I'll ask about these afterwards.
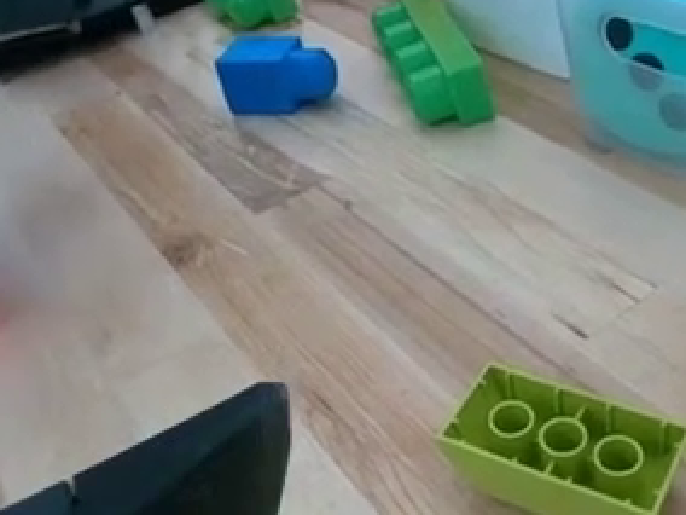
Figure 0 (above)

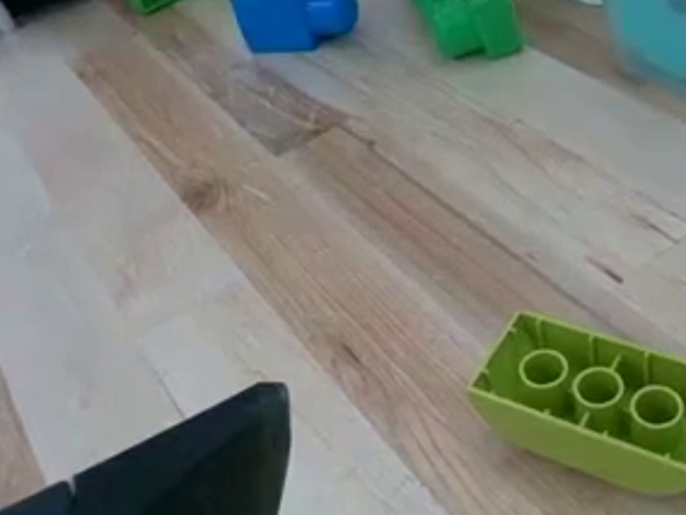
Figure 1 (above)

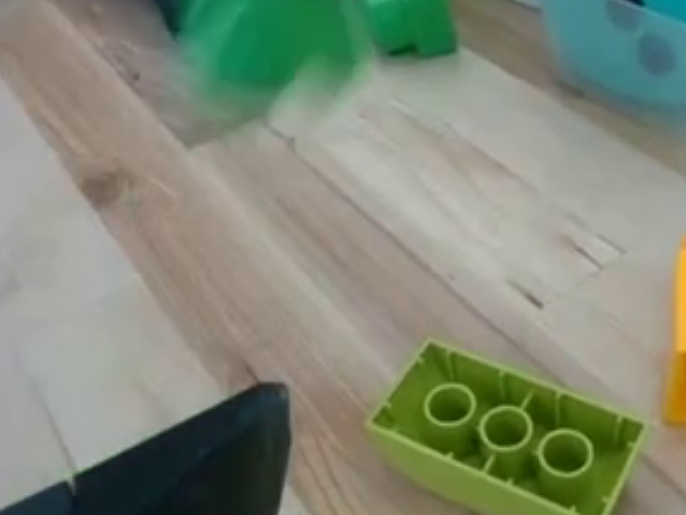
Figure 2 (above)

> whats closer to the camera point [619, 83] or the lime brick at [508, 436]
lime brick at [508, 436]
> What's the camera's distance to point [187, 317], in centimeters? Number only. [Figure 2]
27
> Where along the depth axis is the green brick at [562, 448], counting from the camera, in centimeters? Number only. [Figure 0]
21
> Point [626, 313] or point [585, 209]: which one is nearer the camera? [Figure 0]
point [626, 313]
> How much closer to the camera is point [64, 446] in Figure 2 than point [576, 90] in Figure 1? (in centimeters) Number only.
10
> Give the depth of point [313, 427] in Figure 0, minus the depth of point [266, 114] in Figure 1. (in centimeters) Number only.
-13
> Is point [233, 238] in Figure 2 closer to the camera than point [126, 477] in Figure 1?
Nope.
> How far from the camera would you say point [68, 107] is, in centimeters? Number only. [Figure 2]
38
